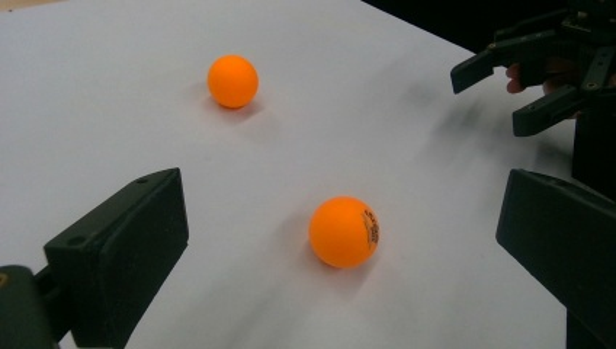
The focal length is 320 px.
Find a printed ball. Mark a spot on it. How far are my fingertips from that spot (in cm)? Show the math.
Where the fingertips would meet: pixel (336, 180), depth ≈ 11.2 cm
Printed ball: pixel (345, 233), depth ≈ 16.5 cm
Ahead = object depth − fingertip depth = 16.5 − 11.2 = 5.3 cm
Right of the fingertips ≈ 0.9 cm
Down from the fingertips ≈ 2.9 cm
Straight-line distance = √(ahead² + right² + down²) = √(5.3² + 0.9² + 2.9²) = 6.1 cm
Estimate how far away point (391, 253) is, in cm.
20.3
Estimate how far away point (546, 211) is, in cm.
7.8
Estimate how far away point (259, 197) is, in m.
0.209
